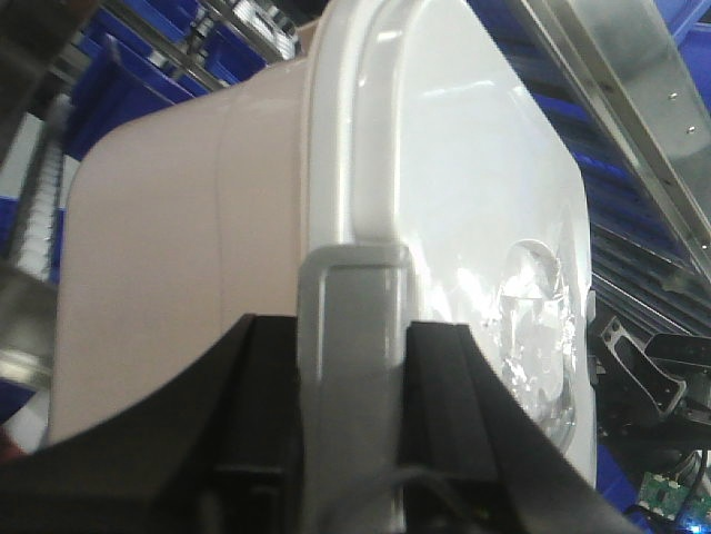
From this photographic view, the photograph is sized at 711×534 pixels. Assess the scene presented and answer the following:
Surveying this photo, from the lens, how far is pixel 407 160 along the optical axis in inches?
5.48

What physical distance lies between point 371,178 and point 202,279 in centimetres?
5.8

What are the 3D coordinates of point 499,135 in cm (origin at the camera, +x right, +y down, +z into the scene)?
(5.7, -3.9, 19.7)

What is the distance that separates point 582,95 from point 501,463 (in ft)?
1.979

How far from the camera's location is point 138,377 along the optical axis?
6.28 inches

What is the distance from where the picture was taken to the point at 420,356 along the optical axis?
0.094 m

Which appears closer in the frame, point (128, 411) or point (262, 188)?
point (128, 411)

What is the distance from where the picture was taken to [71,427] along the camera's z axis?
178 mm

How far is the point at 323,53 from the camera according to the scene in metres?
0.115

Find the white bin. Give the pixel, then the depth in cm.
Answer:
[444, 167], 16.1 cm

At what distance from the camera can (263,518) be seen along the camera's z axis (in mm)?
71

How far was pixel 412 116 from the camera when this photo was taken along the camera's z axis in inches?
5.69

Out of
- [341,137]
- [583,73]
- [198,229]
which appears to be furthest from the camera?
[583,73]

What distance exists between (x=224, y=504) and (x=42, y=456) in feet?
0.077

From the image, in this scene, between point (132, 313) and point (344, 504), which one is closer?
point (344, 504)

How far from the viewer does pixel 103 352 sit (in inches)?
6.74

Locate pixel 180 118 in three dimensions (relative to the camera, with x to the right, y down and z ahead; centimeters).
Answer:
(-5.1, -3.9, 17.4)

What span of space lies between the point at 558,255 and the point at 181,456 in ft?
0.690
